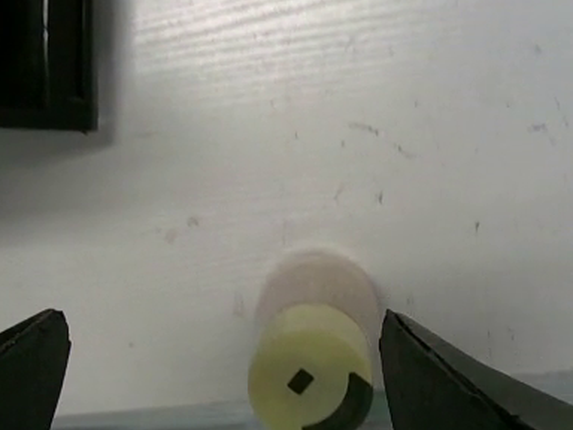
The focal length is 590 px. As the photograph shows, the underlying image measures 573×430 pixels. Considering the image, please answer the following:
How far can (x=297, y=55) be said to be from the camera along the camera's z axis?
30.1cm

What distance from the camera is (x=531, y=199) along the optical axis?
0.302 metres

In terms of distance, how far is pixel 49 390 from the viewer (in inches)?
5.09

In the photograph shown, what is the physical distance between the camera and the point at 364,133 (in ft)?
0.998

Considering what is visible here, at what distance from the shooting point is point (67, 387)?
33.5 centimetres

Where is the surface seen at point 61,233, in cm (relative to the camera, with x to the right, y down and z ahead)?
(-12.7, 1.0, 32.3)

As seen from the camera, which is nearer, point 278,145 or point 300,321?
point 300,321

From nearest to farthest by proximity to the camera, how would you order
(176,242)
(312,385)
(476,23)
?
(312,385) < (476,23) < (176,242)

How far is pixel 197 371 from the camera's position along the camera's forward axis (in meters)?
0.328

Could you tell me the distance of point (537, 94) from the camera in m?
0.296

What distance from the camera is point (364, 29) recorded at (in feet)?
0.976

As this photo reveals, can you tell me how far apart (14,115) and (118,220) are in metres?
0.085

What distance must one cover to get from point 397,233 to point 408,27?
0.102m

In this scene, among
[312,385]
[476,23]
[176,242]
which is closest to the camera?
[312,385]

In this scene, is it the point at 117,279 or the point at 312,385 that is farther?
the point at 117,279

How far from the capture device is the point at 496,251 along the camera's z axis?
0.307 m

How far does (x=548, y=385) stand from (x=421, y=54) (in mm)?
187

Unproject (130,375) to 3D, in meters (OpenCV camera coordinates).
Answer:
(-0.091, 0.094, 0.331)

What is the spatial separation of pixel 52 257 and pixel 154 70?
119mm

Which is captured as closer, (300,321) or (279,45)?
(300,321)

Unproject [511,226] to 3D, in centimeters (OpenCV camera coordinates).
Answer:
(11.4, 0.6, 30.5)

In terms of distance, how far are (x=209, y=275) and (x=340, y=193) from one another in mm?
84

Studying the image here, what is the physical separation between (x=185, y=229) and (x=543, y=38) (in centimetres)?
20.1
